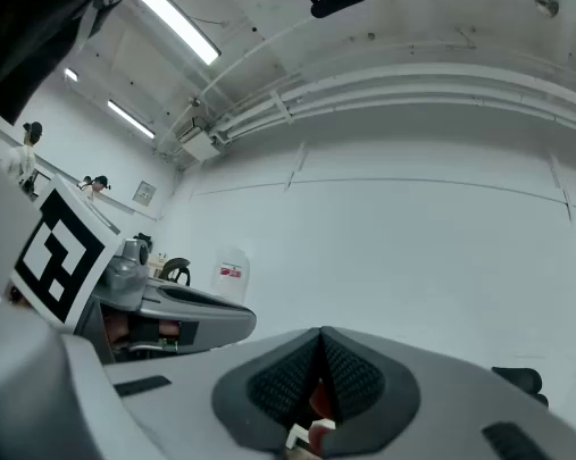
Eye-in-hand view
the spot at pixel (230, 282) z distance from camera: 1.52m
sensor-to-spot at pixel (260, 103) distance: 1.89m
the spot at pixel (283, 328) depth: 1.21m
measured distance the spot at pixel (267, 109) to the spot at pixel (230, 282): 2.08m
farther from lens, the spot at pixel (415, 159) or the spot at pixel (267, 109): the spot at pixel (267, 109)
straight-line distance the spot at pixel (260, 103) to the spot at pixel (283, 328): 2.42m
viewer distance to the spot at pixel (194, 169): 4.91m
